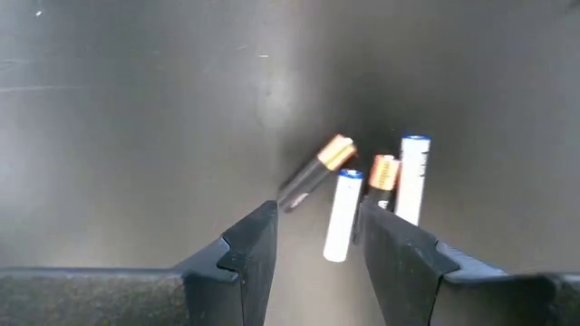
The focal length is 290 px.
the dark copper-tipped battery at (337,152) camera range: 12.4 centimetres
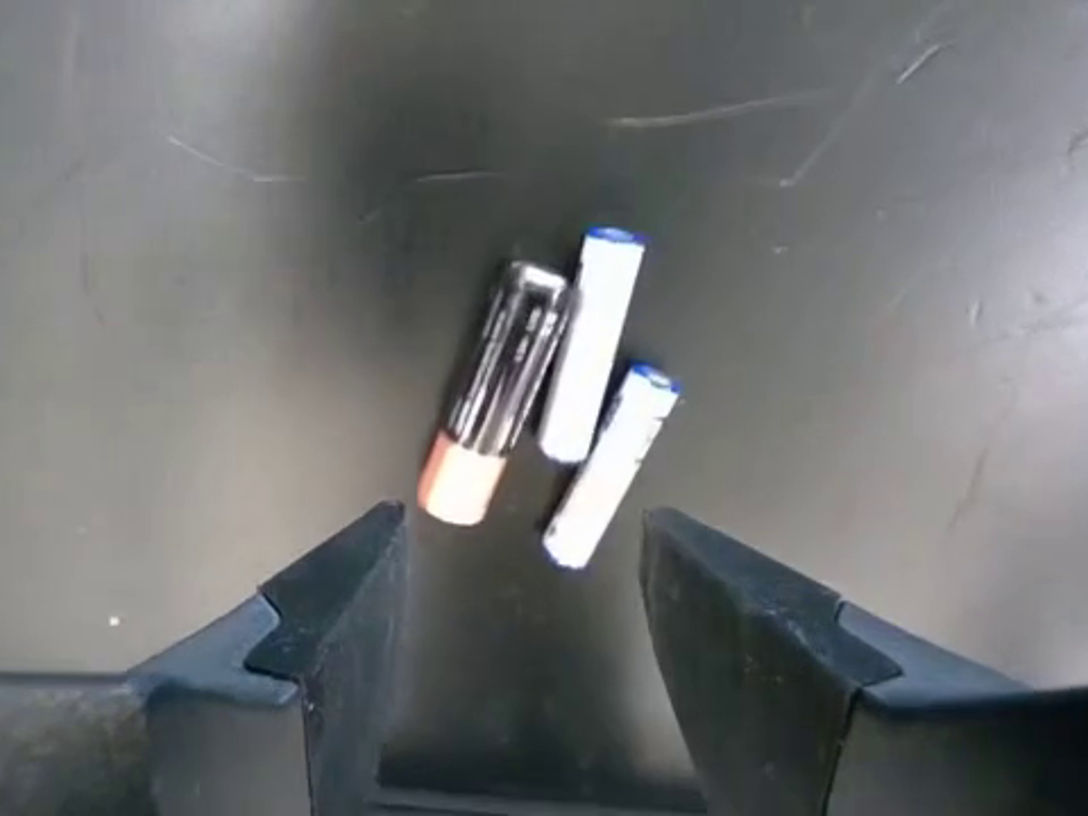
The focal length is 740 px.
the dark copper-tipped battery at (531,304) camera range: 12.9 centimetres
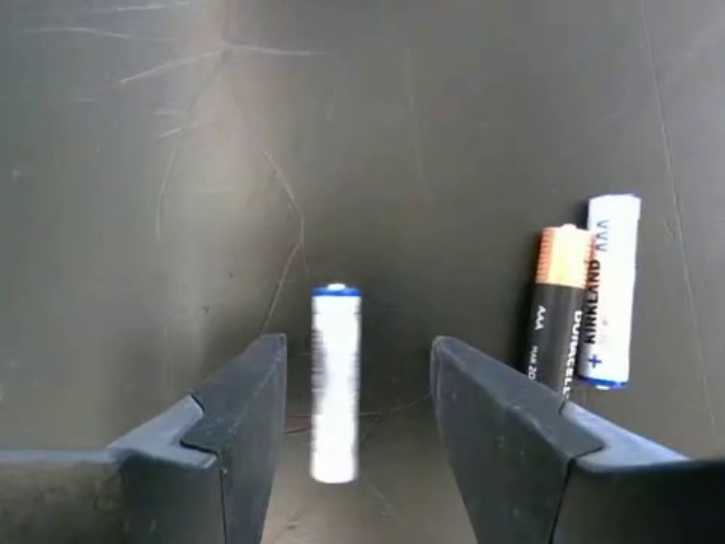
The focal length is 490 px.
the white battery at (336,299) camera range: 11.0 centimetres
